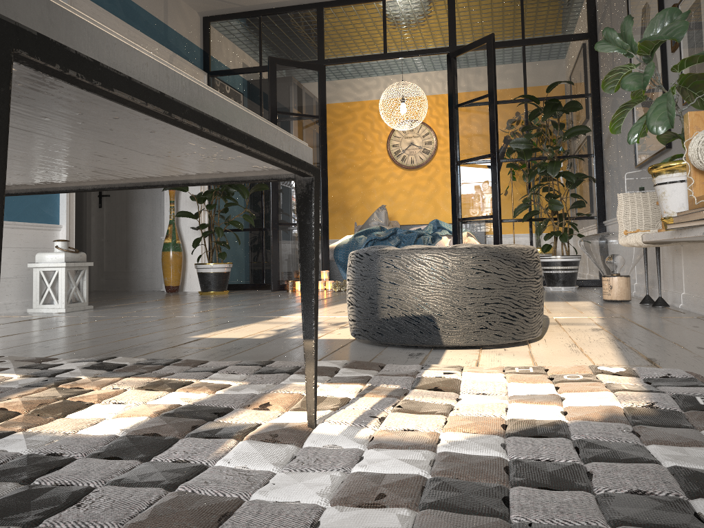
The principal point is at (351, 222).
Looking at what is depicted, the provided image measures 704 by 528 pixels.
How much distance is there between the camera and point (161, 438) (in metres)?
1.00

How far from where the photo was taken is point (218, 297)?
210 inches

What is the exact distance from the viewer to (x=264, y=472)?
0.84m

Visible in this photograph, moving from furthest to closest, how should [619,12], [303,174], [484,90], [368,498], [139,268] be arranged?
1. [139,268]
2. [484,90]
3. [619,12]
4. [303,174]
5. [368,498]

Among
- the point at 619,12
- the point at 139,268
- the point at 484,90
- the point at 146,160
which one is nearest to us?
the point at 146,160

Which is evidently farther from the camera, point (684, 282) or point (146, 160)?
point (684, 282)

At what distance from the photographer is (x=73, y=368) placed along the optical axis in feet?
5.46

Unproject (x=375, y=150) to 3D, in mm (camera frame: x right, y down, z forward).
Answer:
(346, -1045, 8885)

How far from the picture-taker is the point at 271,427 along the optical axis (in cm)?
103

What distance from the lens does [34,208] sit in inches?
164

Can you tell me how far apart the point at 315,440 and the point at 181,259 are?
5504 millimetres

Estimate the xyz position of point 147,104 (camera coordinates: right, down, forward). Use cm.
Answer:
(-18, -11, 54)

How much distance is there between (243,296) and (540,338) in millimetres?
3475

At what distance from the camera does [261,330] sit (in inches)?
106

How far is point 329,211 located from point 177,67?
354 centimetres

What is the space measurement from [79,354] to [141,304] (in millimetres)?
2485

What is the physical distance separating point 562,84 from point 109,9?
4.09 meters

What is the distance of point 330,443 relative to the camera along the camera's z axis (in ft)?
3.12

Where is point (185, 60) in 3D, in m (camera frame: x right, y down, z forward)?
(-1.69, -1.64, 6.16)

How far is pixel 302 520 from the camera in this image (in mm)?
673

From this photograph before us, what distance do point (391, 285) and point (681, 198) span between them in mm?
1268

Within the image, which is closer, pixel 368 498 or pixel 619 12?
pixel 368 498

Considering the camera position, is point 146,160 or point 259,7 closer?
point 146,160
